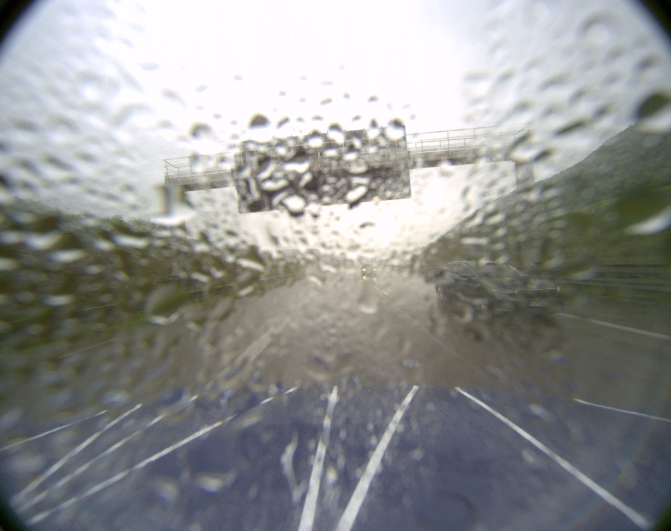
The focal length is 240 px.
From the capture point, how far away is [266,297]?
1294 centimetres

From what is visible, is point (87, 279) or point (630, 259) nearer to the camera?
point (87, 279)

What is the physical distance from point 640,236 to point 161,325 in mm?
49700

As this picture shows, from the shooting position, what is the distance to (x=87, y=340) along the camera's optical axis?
5.82 m

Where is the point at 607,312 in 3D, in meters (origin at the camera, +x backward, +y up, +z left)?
(-9.02, -1.68, -10.38)

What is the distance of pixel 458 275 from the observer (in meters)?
8.83

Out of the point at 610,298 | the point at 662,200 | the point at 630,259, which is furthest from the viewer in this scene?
the point at 662,200

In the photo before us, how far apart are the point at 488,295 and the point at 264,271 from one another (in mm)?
27373

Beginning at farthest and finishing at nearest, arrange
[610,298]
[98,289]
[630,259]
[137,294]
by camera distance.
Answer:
1. [630,259]
2. [137,294]
3. [98,289]
4. [610,298]

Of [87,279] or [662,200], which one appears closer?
[87,279]

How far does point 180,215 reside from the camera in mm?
14541

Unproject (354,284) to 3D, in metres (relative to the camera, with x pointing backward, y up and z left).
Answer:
(-19.25, -1.36, -1.48)

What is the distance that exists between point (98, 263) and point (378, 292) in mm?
14525

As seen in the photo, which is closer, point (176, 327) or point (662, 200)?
point (176, 327)

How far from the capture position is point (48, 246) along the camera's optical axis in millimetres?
11071

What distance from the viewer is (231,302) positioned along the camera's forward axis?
11.3 m

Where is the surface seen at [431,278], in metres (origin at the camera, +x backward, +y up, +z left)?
(-10.02, -0.42, -4.03)

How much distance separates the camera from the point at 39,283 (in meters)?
8.63

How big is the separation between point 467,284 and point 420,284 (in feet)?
9.83

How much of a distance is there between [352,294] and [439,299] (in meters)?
5.12

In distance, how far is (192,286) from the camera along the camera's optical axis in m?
14.4

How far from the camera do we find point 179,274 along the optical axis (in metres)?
14.0

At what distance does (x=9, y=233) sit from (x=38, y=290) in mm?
5188
